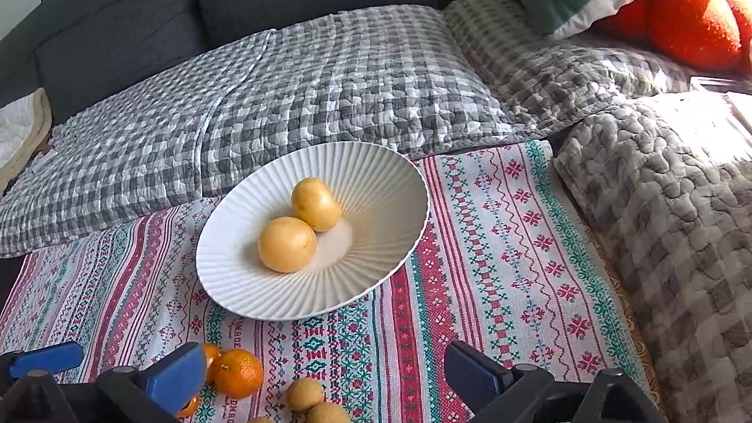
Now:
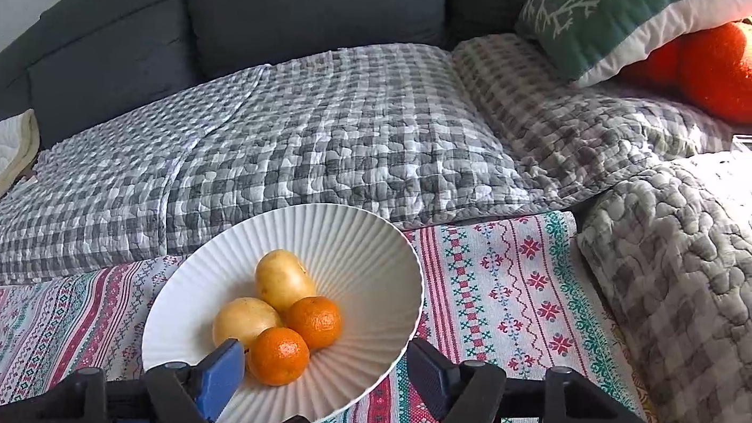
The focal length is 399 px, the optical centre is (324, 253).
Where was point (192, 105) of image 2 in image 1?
[206, 70]
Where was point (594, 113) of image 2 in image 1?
[567, 61]
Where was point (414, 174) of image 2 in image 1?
[415, 115]
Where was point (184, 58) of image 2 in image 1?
[191, 29]
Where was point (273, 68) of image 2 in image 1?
[279, 32]
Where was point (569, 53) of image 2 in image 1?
[545, 10]
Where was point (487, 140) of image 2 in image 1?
[476, 86]
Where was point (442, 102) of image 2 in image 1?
[436, 55]
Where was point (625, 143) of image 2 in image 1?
[593, 84]
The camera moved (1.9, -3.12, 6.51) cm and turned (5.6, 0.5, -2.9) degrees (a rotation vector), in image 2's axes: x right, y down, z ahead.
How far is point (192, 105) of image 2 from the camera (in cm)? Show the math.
In image 1: (206, 70)
Lens distortion: too large to triangulate
Depth ≈ 66.0 cm
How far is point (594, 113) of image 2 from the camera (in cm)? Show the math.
In image 1: (567, 61)
Lens distortion: too large to triangulate
Depth ≈ 28.8 cm
